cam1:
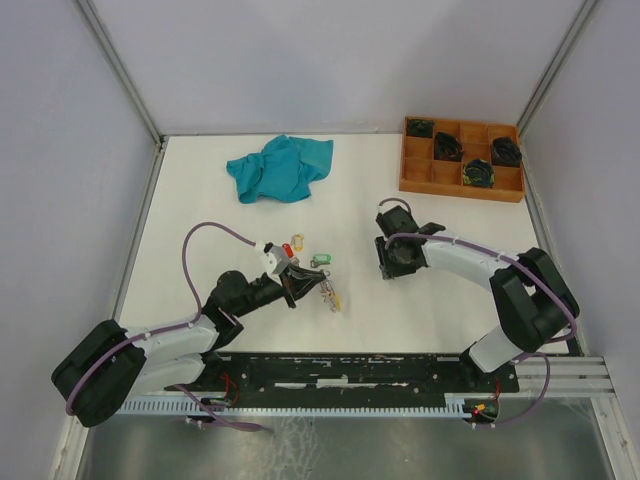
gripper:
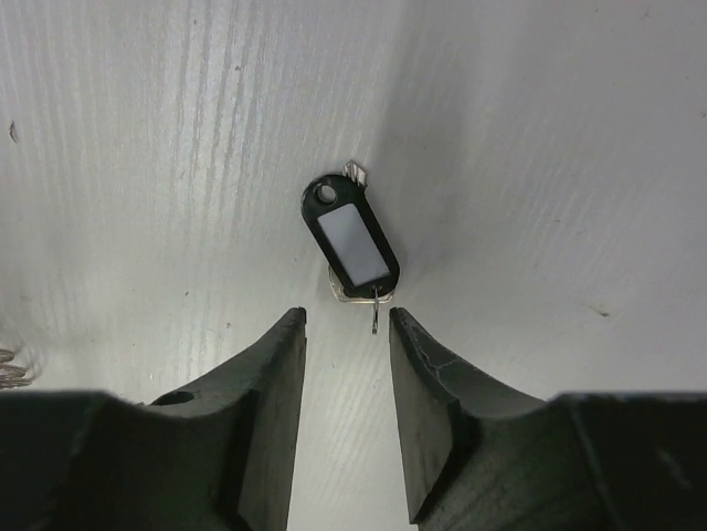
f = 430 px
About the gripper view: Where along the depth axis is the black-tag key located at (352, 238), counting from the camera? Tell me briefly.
Around 15.0 cm.
